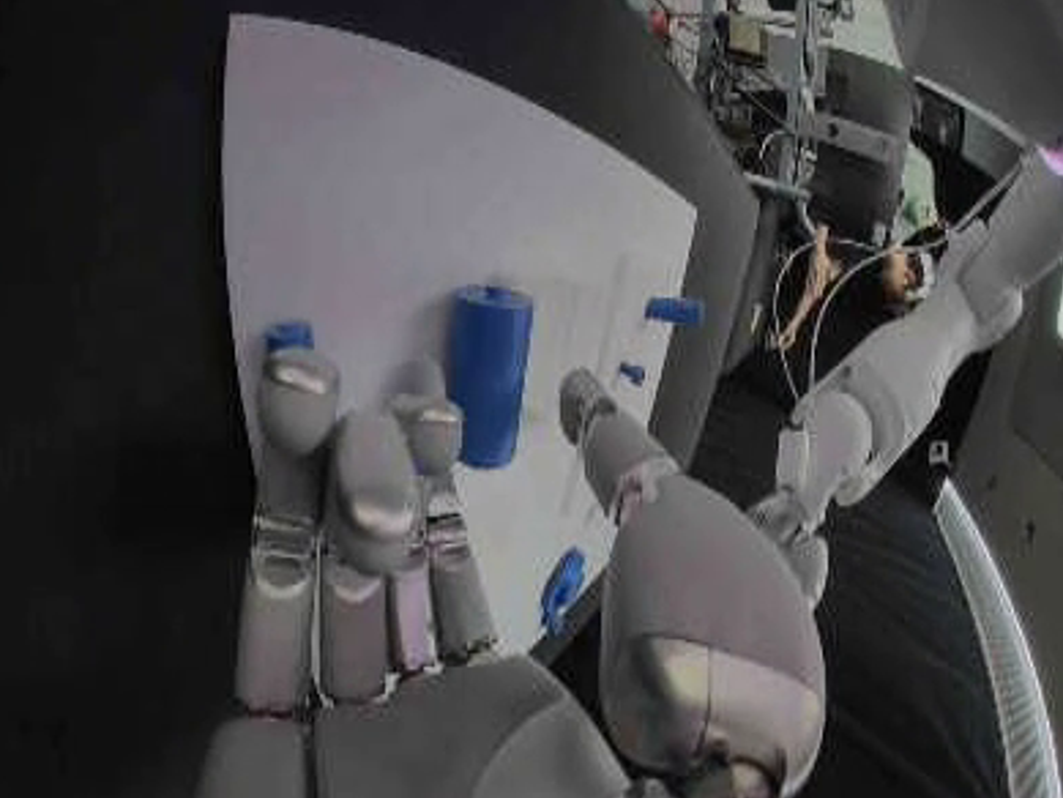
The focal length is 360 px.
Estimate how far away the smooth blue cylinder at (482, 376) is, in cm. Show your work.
Real size ≈ 3.1 cm
Edge pixels: (448, 372), (524, 381)
Size in pixels = √((524 − 448)² + (381 − 372)²) = 77 px
Depth = focal length × real size / size in pixels = 360 × 3.1 / 77 = 14.5 cm
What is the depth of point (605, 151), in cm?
18.1
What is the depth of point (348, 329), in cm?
12.0
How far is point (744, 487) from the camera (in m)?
1.592
